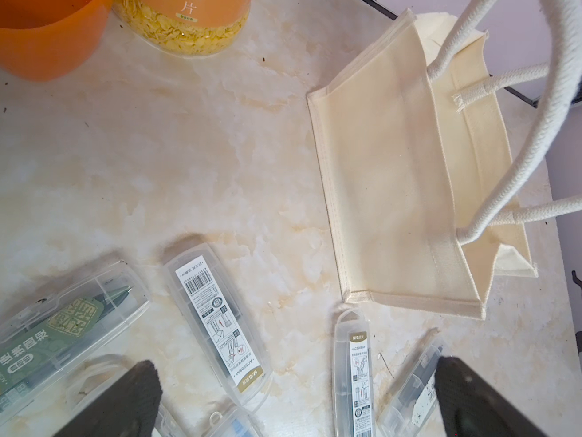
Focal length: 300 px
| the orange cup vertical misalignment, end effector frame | 0.116 meters up. |
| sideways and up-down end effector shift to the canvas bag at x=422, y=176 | 0.104 meters right; 0.003 meters up. |
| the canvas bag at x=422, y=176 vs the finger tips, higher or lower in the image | Higher. |
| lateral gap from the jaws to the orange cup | 0.214 meters left. |
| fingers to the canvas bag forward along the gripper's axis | 0.165 meters. |
